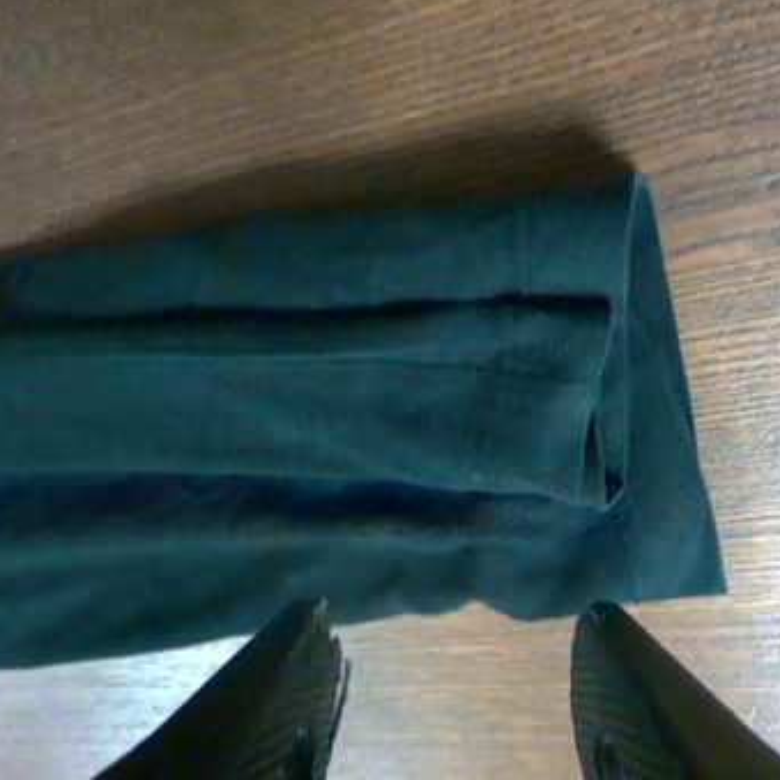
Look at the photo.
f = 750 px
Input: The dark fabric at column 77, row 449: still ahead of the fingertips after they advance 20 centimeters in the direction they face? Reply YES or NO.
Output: NO
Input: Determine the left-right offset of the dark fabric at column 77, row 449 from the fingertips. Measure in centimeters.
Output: left 10.9
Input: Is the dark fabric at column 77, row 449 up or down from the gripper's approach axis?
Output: down
